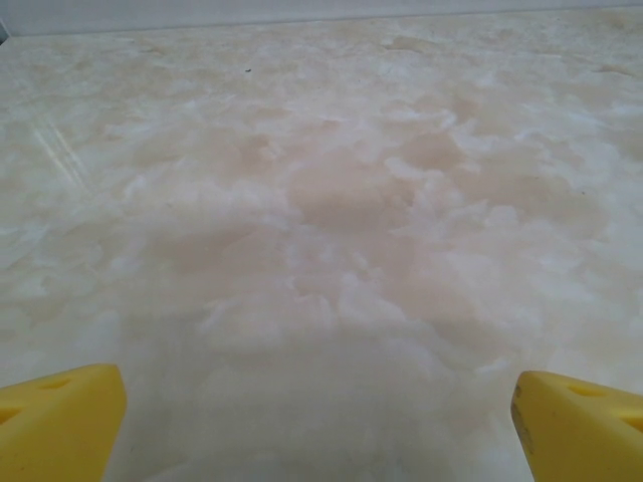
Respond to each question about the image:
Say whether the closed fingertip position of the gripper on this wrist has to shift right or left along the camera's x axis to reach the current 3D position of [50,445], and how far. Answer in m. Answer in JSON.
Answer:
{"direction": "left", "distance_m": 0.049}

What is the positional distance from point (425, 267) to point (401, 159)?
0.080 meters

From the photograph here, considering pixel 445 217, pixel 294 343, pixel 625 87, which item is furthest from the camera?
pixel 625 87

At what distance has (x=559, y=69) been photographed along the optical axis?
300mm

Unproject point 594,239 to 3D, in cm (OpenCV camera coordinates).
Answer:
(14.0, -0.2, 19.5)

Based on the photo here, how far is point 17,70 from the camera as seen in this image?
329 millimetres

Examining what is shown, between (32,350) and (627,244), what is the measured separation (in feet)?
0.918

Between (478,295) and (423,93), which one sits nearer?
(478,295)

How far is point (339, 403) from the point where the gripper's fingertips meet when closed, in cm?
6.2

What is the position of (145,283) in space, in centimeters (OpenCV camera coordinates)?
(-8.1, 1.9, 18.7)

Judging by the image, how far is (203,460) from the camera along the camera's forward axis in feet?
0.455

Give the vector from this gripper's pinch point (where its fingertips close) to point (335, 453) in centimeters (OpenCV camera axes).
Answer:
(0.6, 4.0, 4.5)

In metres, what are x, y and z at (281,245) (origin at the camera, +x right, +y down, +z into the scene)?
(-0.017, 0.001, 0.199)

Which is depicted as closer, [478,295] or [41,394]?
[41,394]

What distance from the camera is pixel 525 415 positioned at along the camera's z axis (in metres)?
0.089

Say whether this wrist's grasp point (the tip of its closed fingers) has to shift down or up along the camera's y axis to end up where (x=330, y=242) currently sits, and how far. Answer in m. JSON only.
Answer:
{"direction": "up", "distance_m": 0.035}

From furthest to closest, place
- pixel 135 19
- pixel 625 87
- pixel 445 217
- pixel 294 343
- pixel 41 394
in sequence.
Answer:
pixel 135 19 > pixel 625 87 > pixel 445 217 > pixel 294 343 > pixel 41 394

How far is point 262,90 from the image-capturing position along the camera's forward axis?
0.965ft

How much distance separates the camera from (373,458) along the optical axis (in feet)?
0.451

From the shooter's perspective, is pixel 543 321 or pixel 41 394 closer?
pixel 41 394

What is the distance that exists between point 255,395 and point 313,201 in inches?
4.24

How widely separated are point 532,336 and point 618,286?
5.2 cm

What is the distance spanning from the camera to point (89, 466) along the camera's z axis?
8.3 cm

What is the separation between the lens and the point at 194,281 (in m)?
0.187

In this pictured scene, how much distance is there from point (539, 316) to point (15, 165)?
30.9cm

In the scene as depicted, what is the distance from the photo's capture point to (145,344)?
16.8cm

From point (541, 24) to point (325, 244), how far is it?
0.316m
